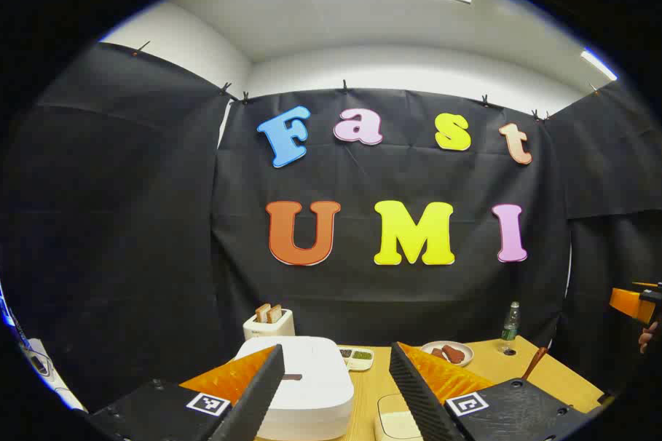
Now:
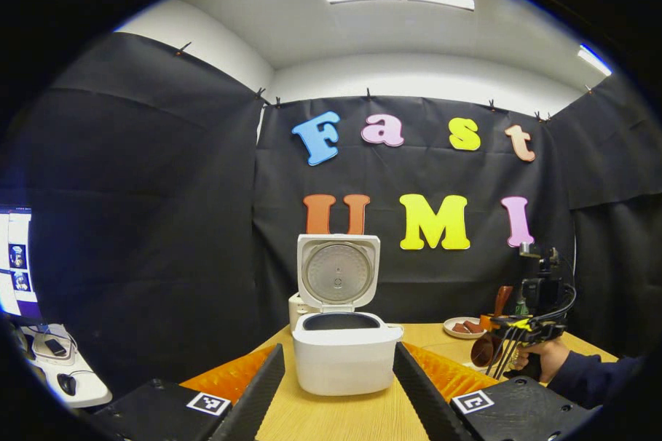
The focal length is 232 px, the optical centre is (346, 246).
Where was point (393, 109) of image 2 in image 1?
[372, 103]
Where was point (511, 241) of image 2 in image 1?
[501, 255]
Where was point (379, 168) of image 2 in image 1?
[353, 170]
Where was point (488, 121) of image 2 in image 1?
[480, 118]
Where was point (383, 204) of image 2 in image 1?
[356, 212]
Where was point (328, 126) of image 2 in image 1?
[296, 122]
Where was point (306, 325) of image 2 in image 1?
hidden
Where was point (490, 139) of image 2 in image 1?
[482, 138]
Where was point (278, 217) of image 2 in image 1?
[239, 227]
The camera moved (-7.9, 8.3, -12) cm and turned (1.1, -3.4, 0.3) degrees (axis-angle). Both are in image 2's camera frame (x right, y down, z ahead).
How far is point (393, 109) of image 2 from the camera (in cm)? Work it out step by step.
Same point in image 1: (372, 103)
Lens distortion: too large to triangulate
Estimated depth ≈ 105.3 cm
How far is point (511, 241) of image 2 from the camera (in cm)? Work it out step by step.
Same point in image 1: (501, 255)
Lens distortion: too large to triangulate
Estimated depth ≈ 90.4 cm
